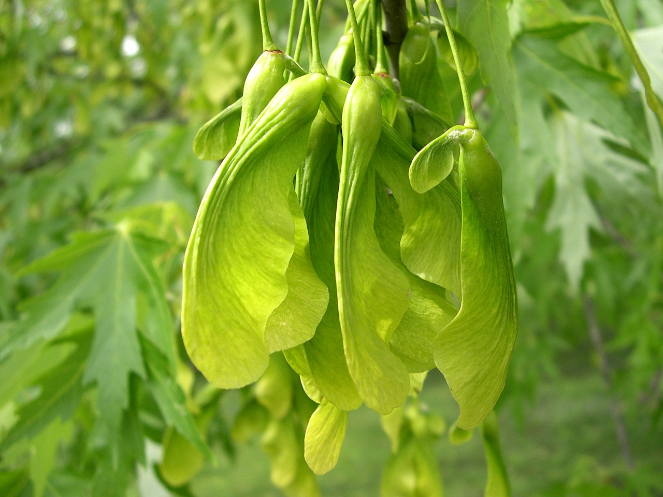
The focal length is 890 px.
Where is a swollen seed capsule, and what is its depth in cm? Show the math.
Position in the image: (261, 86)
Opposite edges: (239, 136), (277, 50)
Span in pixels = √((277 − 239)² + (136 − 50)²) = 94 px
True span ≈ 1.5 cm
Depth = focal length × true span ÷ span in pixels = 890 × 1.5 ÷ 94 = 14.2 cm
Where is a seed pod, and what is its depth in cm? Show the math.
Position in the image: (366, 261)
Opposite edges: (355, 78), (379, 412)
Span in pixels = √((379 − 355)² + (412 − 78)²) = 335 px
True span ≈ 5.0 cm
Depth = focal length × true span ÷ span in pixels = 890 × 5.0 ÷ 335 = 13.3 cm
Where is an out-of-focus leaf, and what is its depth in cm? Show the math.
Position in the image: (113, 304)
Opposite edges: (92, 232), (116, 425)
Span in pixels = √((116 − 92)² + (425 − 232)²) = 194 px
True span ≈ 5.6 cm
Depth = focal length × true span ÷ span in pixels = 890 × 5.6 ÷ 194 = 25.7 cm
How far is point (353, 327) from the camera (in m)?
0.130
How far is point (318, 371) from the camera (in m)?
0.137
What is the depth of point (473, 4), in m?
0.155
